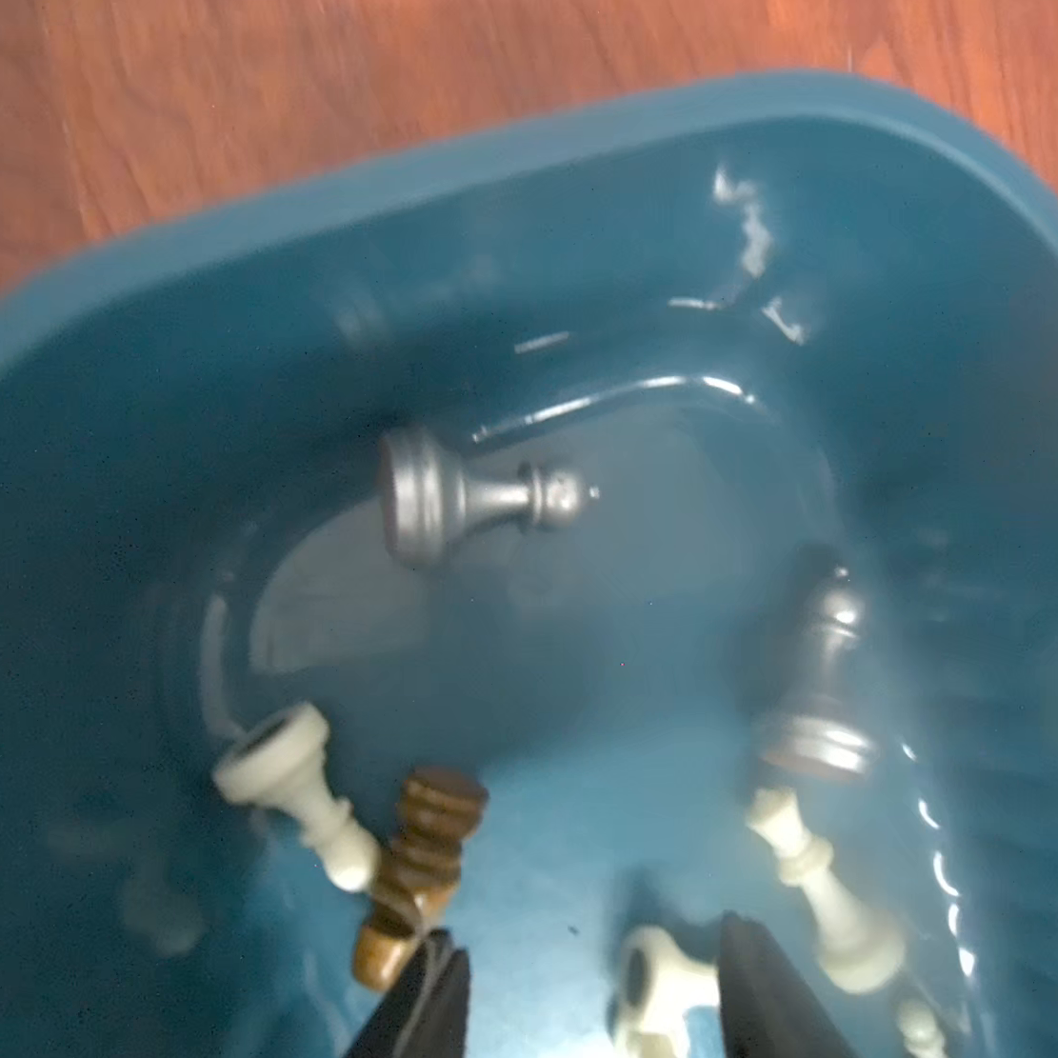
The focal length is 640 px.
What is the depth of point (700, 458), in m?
0.144
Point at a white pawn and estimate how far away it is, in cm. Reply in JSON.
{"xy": [857, 933], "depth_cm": 14.5}
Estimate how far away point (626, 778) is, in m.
0.141
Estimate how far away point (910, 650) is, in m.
0.151
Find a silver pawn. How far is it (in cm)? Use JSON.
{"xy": [438, 501], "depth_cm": 12.1}
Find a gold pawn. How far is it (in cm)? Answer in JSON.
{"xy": [445, 798], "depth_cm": 12.8}
